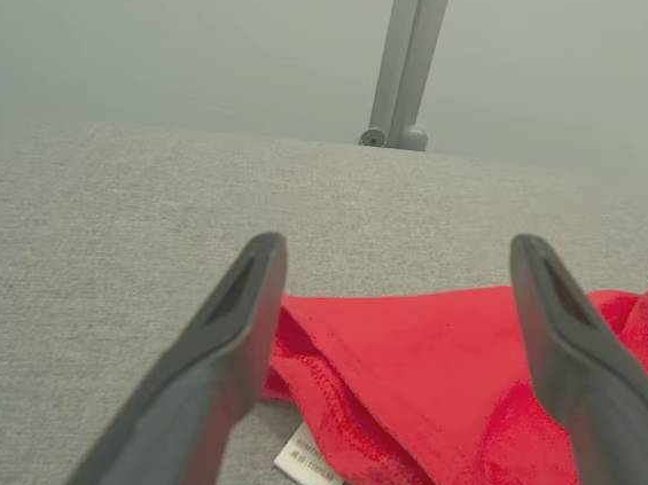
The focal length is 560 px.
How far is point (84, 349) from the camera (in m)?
0.22
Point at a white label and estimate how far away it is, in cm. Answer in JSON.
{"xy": [309, 461], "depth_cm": 20.3}
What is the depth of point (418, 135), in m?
0.76
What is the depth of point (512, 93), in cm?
77.2
